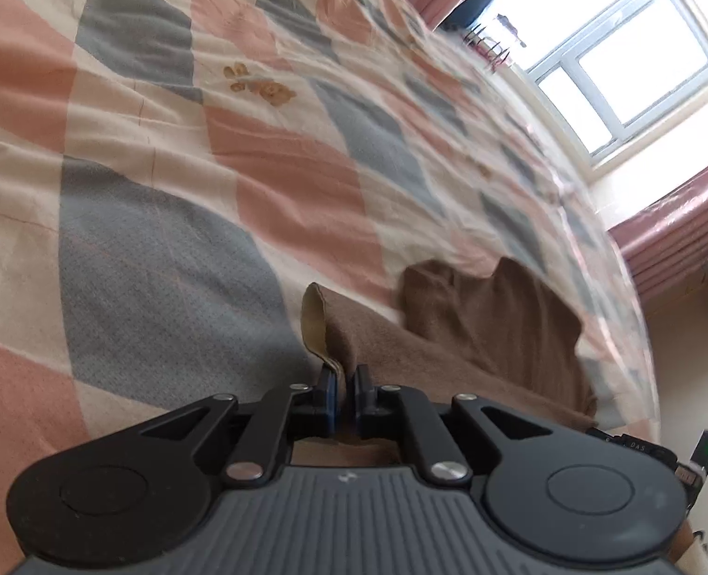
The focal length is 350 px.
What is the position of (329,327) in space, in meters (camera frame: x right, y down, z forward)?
(-0.012, 0.019, 0.161)

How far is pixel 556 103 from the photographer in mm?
1957

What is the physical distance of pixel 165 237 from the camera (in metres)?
0.167

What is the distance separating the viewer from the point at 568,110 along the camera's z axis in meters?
1.947

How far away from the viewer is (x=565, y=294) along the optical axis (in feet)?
1.737

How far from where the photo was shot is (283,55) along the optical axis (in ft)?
1.108

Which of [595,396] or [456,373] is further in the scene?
[595,396]

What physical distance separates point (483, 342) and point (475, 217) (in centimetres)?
18.7

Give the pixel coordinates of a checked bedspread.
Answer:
(166, 251)

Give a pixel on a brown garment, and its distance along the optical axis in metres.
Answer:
(484, 324), 0.332 metres

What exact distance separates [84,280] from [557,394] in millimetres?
456

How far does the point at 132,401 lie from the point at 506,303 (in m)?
0.353

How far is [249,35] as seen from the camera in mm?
314

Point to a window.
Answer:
[623,69]

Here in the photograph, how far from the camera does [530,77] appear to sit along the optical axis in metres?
1.911

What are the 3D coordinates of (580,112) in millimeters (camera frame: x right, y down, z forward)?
(1658, -1270, 1911)

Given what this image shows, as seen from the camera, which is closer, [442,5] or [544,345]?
[544,345]

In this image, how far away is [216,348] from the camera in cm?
15.8

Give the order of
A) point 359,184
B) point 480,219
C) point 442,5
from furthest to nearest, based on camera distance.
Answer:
1. point 442,5
2. point 480,219
3. point 359,184

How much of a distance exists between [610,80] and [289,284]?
2.778 metres
